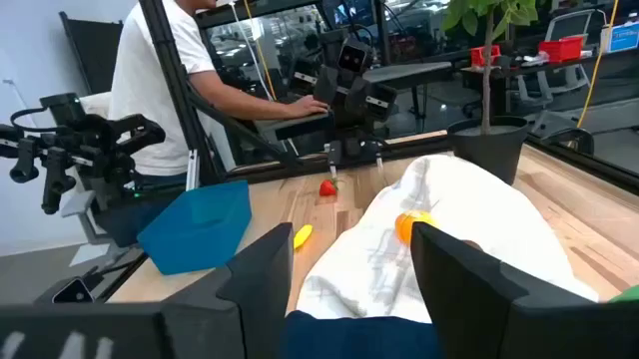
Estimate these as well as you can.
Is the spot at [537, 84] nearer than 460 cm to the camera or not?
yep
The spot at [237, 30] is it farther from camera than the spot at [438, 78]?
yep
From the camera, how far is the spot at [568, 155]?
Depth: 57.1 cm.
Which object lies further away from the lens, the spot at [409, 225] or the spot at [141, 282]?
The spot at [141, 282] is the farther one.
